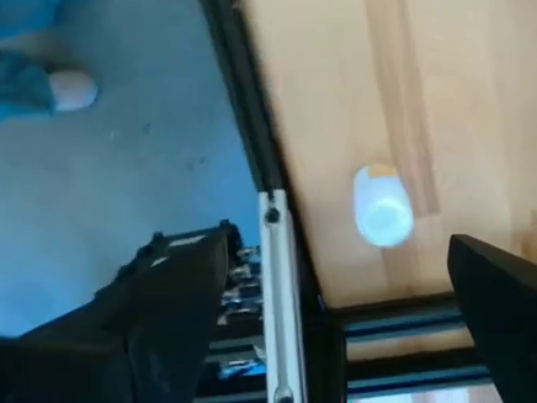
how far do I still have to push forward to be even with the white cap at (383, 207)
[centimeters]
10.7 cm
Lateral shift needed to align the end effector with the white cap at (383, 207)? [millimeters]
Right: 32 mm
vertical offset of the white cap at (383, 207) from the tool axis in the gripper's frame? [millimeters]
Down: 37 mm
